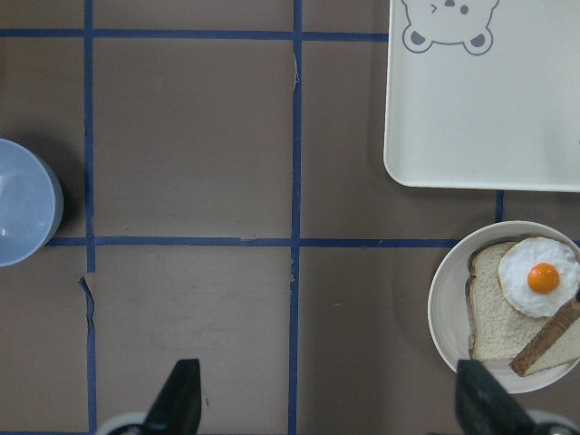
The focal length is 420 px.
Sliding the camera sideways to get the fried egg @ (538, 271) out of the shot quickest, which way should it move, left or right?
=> left
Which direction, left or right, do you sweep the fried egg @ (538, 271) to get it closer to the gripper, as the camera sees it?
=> left
